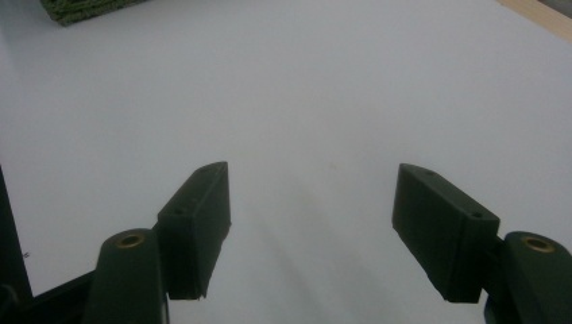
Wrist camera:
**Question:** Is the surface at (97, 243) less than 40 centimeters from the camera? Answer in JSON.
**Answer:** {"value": true}

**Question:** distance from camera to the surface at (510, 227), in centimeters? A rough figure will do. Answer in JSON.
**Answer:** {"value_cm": 20}

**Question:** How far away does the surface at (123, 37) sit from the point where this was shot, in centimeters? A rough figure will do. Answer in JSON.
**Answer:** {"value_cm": 28}

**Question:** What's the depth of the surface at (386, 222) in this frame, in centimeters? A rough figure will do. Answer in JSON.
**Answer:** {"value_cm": 20}

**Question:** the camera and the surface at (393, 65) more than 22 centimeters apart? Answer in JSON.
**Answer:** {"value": true}

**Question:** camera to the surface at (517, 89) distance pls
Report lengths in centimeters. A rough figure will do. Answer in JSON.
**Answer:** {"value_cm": 27}

